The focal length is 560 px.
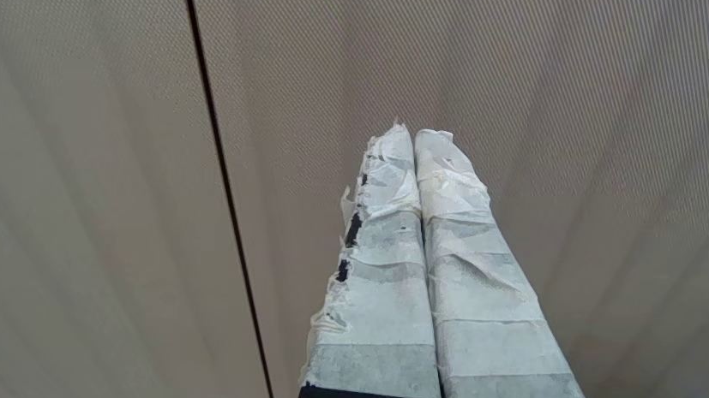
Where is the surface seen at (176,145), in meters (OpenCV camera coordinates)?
(-0.121, -0.037, 0.382)

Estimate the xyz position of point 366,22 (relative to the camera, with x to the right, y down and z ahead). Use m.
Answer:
(0.007, -0.101, 0.314)

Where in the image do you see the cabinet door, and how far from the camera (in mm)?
[587,38], 317 mm

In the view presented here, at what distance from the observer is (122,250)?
47.0 centimetres

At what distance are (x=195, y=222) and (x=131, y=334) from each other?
0.203 m

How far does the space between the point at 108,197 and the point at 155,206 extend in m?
0.035

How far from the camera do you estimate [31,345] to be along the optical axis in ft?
1.945

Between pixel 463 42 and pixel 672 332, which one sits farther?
pixel 672 332

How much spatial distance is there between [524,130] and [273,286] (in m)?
0.265

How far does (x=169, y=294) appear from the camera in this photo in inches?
20.35

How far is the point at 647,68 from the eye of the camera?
0.330m

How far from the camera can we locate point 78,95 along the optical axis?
1.157ft

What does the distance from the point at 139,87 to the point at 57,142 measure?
0.083m

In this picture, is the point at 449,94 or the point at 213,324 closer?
the point at 449,94

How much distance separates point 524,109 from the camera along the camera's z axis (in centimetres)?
35.5

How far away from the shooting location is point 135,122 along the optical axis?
0.368 meters

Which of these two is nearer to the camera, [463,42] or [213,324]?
[463,42]

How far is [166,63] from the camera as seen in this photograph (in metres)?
0.335
